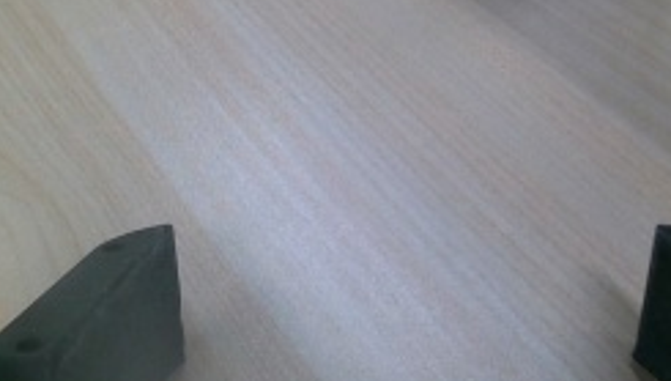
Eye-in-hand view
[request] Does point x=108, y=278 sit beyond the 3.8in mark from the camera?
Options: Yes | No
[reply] No
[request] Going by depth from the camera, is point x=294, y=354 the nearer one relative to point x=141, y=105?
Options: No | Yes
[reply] Yes
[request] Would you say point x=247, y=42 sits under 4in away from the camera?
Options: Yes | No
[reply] No
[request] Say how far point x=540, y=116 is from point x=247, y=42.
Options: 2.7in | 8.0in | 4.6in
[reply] 2.7in
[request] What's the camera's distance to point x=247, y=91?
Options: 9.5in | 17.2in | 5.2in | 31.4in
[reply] 5.2in
